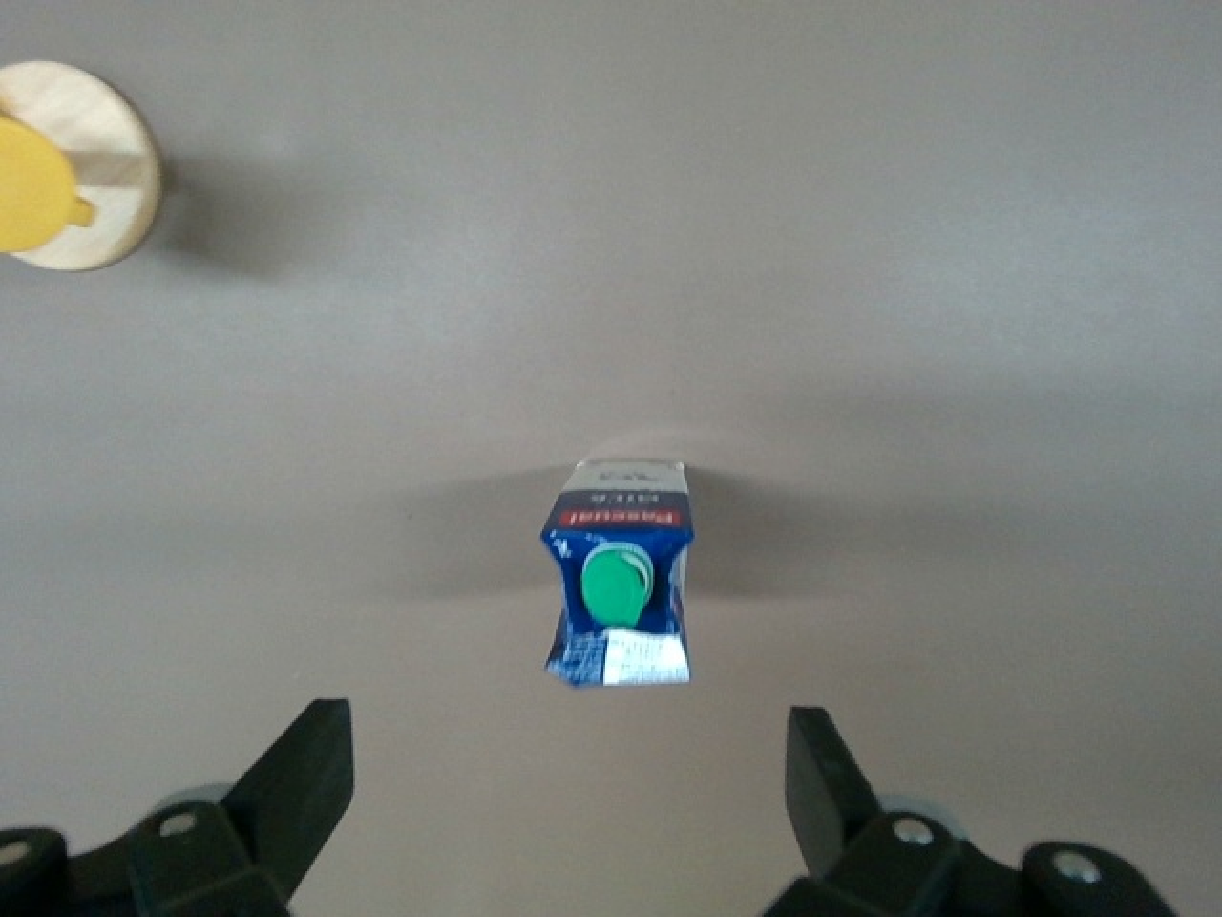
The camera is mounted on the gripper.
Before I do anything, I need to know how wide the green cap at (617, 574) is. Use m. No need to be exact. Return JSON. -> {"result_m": 0.03}
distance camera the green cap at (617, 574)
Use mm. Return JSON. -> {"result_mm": 328}
